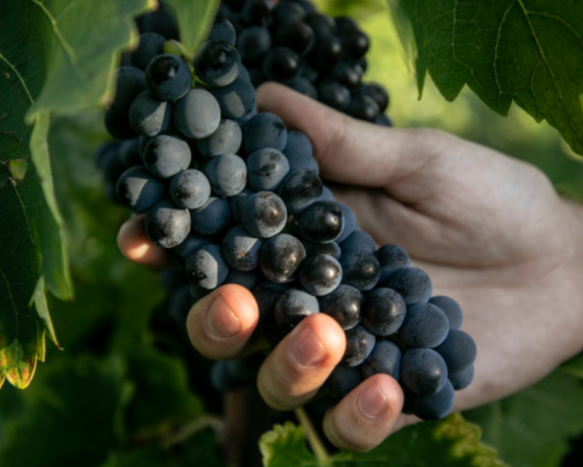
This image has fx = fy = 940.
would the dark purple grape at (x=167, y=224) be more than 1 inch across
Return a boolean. false
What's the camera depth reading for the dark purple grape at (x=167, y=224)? approximately 11.9 inches
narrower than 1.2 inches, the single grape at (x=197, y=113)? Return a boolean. true
